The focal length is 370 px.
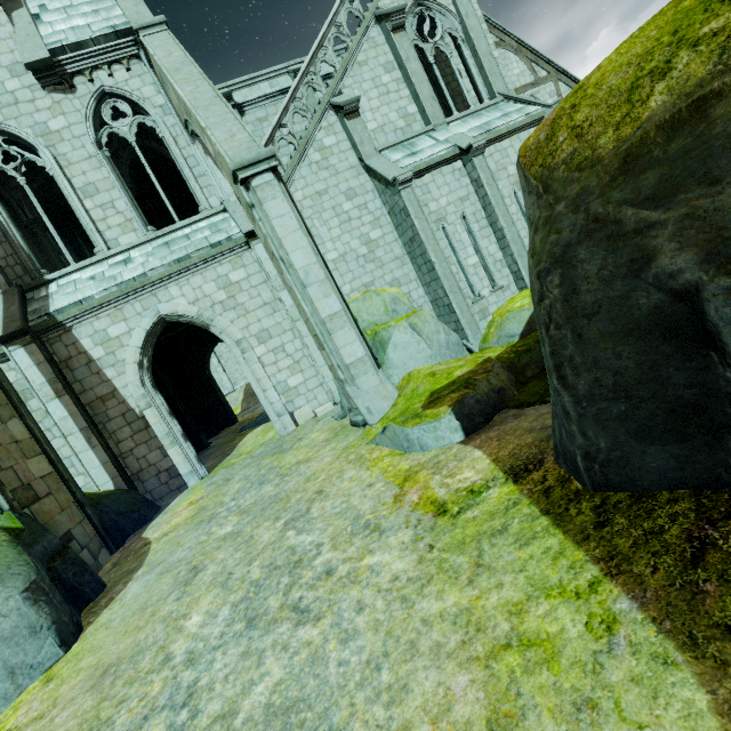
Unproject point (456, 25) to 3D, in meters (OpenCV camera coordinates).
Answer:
(3.58, -13.39, 14.40)

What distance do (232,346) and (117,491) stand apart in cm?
488

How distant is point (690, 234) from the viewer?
205cm

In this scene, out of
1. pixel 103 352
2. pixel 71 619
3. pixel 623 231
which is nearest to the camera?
pixel 623 231

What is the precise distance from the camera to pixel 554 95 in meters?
19.5

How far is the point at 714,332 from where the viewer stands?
7.15 ft

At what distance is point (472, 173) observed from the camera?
1323 centimetres

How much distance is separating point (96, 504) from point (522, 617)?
972 centimetres

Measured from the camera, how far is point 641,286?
7.91 ft

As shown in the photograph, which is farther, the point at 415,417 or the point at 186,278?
the point at 186,278

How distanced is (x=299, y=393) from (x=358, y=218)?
6.82 meters

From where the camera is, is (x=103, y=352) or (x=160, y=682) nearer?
(x=160, y=682)

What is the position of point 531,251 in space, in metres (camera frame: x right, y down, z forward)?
(1.38, -0.94, 3.04)

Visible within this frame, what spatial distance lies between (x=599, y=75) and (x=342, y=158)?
1195 centimetres

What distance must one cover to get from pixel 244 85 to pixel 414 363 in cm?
1403

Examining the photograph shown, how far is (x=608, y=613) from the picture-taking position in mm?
2037

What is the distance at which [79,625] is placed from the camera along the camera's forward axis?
5145 millimetres

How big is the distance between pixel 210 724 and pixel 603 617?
2.78 metres

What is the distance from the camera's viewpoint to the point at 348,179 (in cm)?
1340

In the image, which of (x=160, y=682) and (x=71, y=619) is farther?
(x=71, y=619)

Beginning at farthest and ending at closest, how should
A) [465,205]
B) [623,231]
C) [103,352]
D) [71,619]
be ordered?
[465,205] > [103,352] > [71,619] > [623,231]

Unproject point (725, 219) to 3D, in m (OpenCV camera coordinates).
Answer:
(1.88, -0.76, 1.91)

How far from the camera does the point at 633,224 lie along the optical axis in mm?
2246
